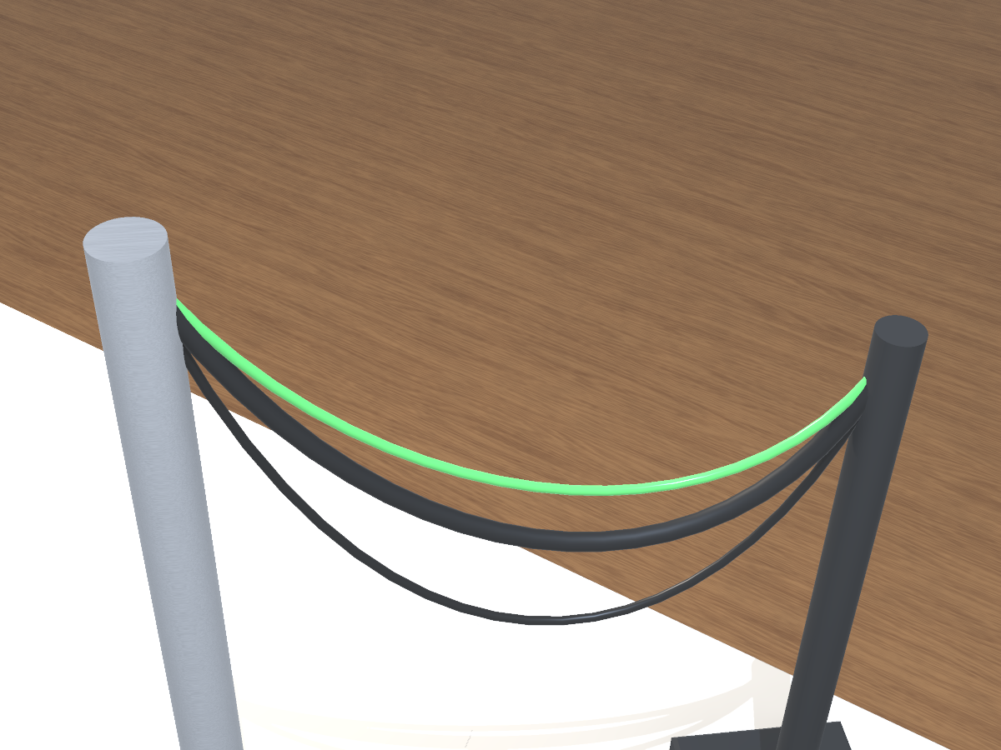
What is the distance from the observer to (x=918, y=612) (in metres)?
1.885

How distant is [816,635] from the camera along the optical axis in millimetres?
552

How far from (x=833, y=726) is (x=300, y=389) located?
1.622 m

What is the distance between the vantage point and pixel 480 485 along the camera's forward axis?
205.6cm

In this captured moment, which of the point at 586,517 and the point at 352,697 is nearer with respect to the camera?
the point at 352,697

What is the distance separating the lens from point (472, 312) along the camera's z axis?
2381mm

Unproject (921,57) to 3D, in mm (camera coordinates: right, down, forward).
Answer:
(925, -698, 3151)

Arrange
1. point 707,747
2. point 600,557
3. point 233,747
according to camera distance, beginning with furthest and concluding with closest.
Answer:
point 600,557
point 707,747
point 233,747

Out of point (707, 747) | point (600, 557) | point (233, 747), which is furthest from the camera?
point (600, 557)

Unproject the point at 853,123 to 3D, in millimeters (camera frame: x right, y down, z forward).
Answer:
(718, -511, 2912)

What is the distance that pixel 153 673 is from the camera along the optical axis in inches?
27.58

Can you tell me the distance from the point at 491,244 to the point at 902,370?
2.091 meters

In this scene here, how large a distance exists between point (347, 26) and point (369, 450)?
142.6cm

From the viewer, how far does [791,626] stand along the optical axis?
1862 millimetres

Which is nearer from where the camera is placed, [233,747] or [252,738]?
[233,747]

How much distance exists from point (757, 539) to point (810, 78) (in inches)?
106.18

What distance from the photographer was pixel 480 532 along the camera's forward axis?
0.495 meters

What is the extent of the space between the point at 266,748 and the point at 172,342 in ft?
1.006

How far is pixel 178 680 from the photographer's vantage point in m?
0.512

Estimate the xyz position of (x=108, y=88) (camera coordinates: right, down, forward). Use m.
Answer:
(-0.808, -0.591, 2.958)

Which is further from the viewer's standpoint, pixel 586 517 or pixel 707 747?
pixel 586 517

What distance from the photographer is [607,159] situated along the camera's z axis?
2.779 m

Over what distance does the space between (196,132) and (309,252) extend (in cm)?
49.0
